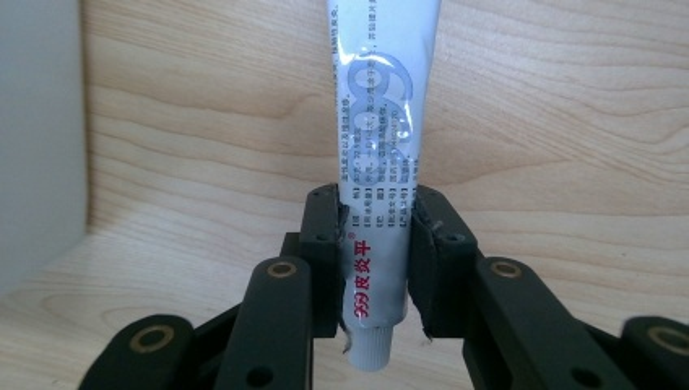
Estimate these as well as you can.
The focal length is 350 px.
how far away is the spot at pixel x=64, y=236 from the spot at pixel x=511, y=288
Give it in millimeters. 162 mm
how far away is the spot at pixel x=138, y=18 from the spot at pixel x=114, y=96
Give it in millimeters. 32 mm
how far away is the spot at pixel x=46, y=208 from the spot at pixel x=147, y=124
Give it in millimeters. 47 mm
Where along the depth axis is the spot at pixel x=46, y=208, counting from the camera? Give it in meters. 0.129 m
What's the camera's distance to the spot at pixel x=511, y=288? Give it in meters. 0.066 m
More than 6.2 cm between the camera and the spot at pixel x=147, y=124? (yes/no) Yes
